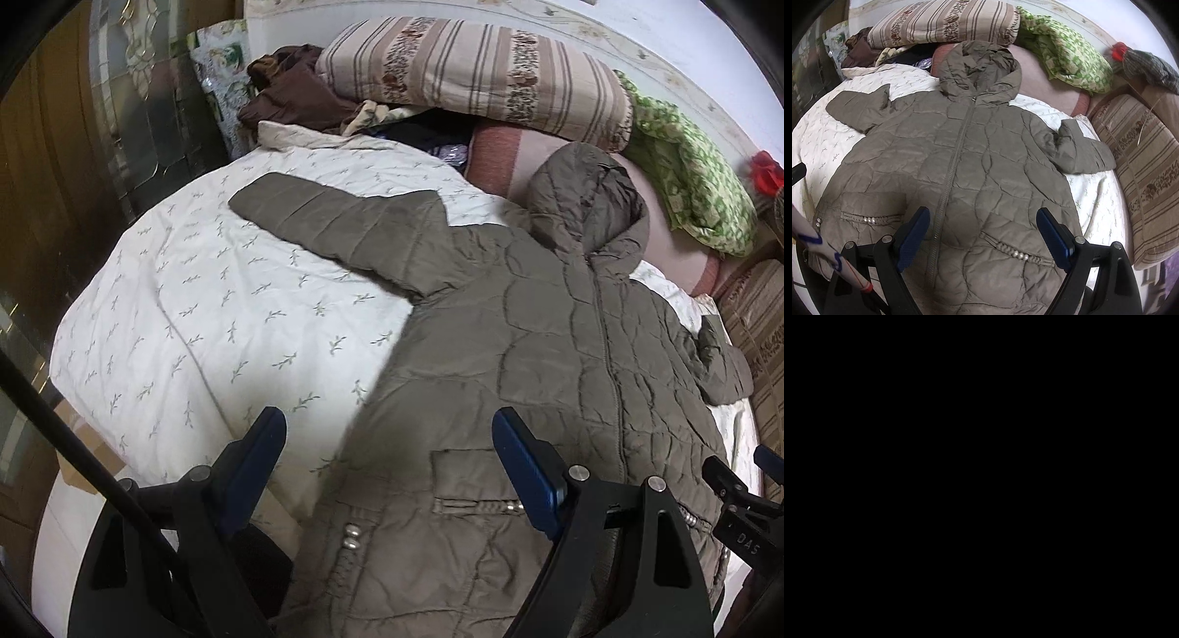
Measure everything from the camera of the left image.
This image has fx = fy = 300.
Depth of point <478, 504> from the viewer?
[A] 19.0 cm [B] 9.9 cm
A
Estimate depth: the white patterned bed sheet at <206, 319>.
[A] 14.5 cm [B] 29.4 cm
B
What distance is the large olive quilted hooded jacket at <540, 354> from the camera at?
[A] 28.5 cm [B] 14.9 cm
A
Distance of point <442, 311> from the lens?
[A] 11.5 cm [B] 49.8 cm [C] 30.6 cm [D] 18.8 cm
C
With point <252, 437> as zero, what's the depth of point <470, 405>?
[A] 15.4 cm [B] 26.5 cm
A
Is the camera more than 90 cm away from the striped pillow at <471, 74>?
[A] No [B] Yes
A
